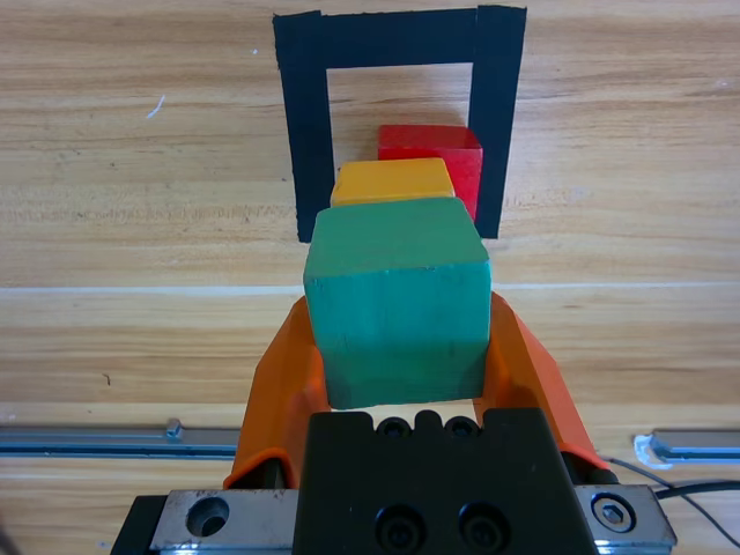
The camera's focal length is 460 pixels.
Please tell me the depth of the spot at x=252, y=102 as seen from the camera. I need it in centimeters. 20.2
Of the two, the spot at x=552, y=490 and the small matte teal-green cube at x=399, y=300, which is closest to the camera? spot at x=552, y=490
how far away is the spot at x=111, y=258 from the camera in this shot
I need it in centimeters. 24.6
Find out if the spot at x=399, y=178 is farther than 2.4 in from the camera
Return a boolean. true
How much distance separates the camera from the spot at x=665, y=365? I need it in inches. 10.7
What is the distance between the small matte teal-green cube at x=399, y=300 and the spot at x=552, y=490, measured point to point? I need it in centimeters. 5.1
